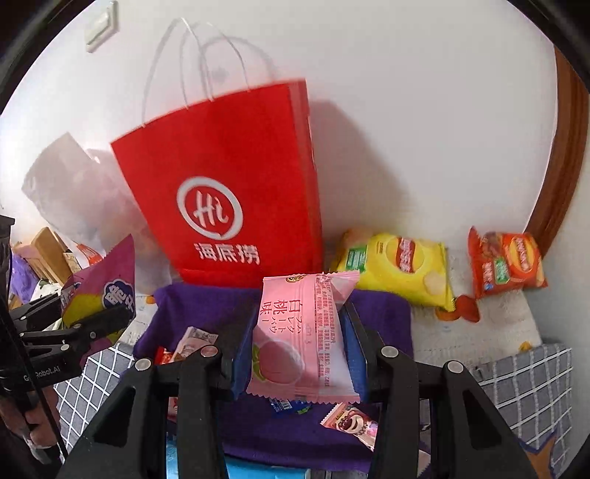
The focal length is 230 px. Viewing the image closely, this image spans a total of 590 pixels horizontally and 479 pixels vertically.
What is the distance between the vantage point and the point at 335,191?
0.327 metres

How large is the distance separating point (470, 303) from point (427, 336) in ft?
0.343

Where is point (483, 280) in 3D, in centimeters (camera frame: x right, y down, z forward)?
(29.0, 4.7, 27.0)

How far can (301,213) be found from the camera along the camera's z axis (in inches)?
8.66

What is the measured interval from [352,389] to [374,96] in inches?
11.78

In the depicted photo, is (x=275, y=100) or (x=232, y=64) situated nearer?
(x=275, y=100)

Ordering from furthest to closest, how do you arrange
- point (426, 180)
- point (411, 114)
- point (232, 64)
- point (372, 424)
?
1. point (426, 180)
2. point (411, 114)
3. point (232, 64)
4. point (372, 424)

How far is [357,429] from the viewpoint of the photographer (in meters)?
0.158

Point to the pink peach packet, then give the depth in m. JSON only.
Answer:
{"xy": [306, 332], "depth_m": 0.094}

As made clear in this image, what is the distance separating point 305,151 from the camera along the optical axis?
19.8 centimetres

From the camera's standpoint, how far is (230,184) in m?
0.210

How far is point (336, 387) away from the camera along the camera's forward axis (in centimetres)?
8.1

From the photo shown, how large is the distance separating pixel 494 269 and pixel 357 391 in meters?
0.351

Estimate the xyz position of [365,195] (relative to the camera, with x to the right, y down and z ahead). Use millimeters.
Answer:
(99, -83, 325)

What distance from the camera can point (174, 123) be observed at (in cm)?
16.7

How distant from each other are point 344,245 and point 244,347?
0.265 m

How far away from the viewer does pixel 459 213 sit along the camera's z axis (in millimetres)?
317

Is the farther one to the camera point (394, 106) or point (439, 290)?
point (439, 290)
